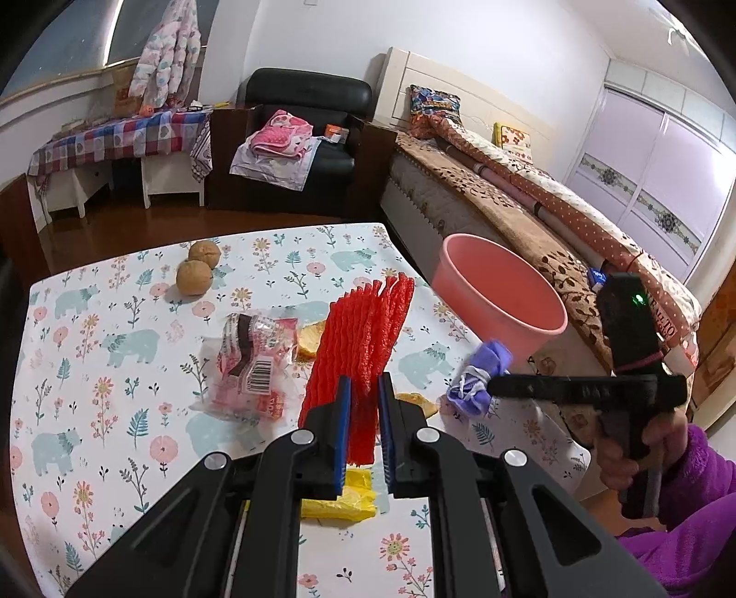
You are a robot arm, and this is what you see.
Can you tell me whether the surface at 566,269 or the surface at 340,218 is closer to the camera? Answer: the surface at 566,269
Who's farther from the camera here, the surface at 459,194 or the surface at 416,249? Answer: the surface at 416,249
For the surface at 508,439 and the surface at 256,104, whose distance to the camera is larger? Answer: the surface at 256,104
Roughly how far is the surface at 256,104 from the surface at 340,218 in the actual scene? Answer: ~85.8 centimeters
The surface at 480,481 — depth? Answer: ~6.2 centimeters
